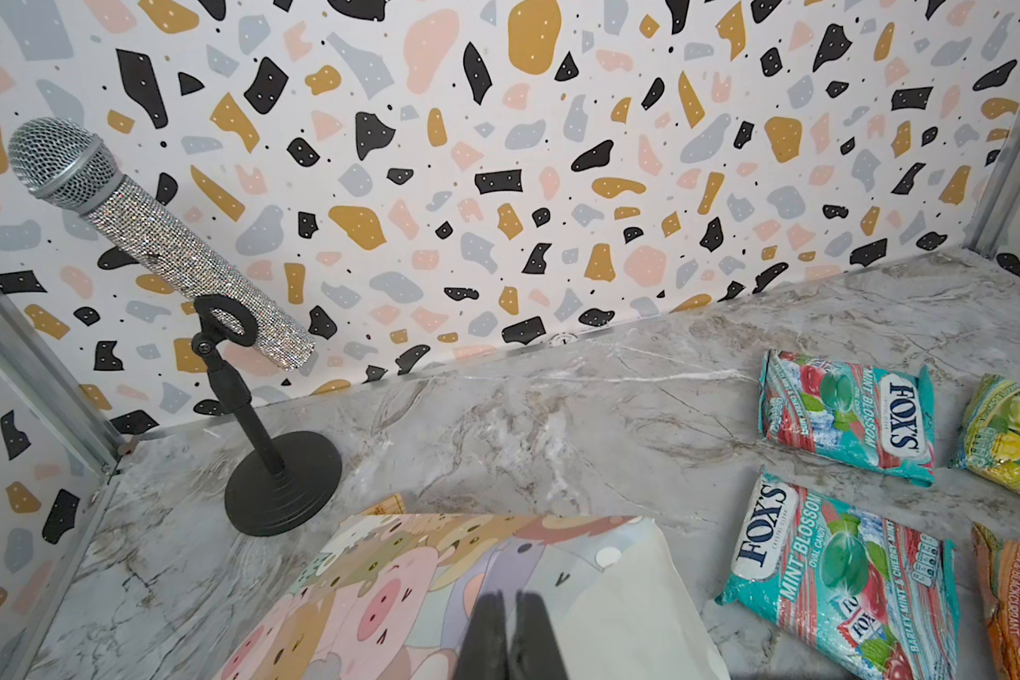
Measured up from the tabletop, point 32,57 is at 37 centimeters.
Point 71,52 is 37 centimeters above the tabletop.
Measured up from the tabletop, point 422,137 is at 25 centimeters.
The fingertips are 31 centimeters off the tabletop.
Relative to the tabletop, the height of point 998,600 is 3 centimeters.
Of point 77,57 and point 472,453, point 77,57 is higher.
